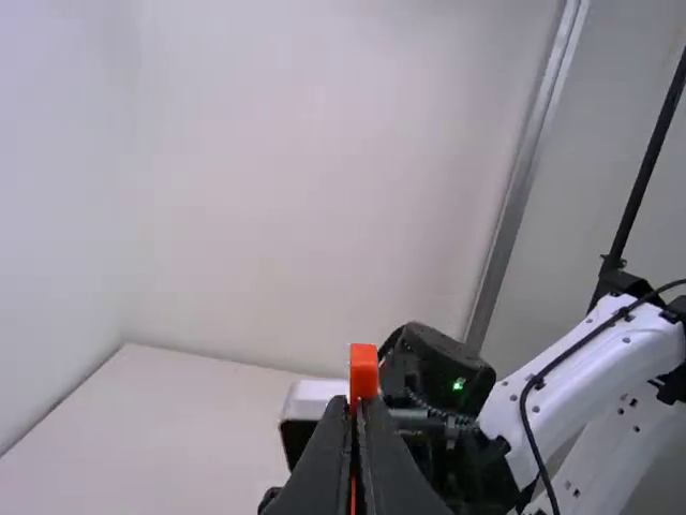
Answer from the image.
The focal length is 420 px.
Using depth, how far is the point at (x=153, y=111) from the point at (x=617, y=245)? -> Roughly 870 mm.
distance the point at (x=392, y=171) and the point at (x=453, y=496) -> Roughly 693 mm.
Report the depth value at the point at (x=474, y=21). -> Roughly 796 mm.
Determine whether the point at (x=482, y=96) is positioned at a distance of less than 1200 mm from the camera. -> Yes.
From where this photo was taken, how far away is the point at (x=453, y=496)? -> Roughly 279 mm.
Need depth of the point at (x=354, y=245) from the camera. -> Roughly 923 mm.
